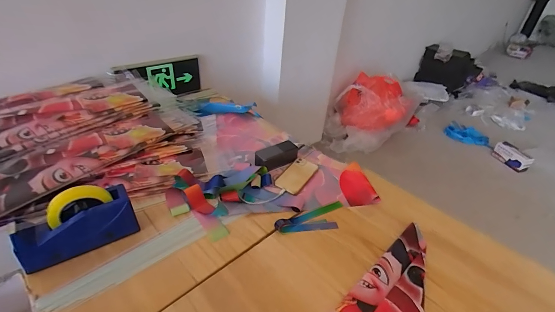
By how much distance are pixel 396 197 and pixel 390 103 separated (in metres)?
1.152

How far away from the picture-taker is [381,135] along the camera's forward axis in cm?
191.7

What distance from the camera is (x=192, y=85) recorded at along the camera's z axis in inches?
47.22

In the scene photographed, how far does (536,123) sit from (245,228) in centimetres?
255.8

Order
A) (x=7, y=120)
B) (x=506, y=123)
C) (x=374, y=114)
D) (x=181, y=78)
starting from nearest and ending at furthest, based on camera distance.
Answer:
(x=7, y=120) < (x=181, y=78) < (x=374, y=114) < (x=506, y=123)

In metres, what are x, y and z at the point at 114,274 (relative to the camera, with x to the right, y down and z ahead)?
(-0.313, 0.228, 0.557)

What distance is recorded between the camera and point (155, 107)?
0.890 m

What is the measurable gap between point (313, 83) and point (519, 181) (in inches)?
52.22

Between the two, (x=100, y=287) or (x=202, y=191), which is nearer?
(x=100, y=287)

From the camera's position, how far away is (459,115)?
236.3cm

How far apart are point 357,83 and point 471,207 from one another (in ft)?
3.283

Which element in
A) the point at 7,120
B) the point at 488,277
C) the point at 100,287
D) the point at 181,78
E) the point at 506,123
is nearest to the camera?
the point at 100,287

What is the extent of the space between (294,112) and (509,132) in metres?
1.651

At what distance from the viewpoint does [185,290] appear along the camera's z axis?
544mm

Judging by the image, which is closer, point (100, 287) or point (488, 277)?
point (100, 287)

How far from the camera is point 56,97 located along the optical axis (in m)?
0.806

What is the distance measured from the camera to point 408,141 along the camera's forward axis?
1955 millimetres

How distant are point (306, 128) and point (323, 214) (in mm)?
1175

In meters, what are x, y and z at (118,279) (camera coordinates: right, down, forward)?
(-0.304, 0.236, 0.552)

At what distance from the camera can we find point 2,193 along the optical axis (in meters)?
0.605

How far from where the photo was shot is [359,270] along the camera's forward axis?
0.596 meters

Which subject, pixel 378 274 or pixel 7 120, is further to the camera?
pixel 7 120

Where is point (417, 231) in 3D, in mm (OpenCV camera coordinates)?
(336, 182, 690)
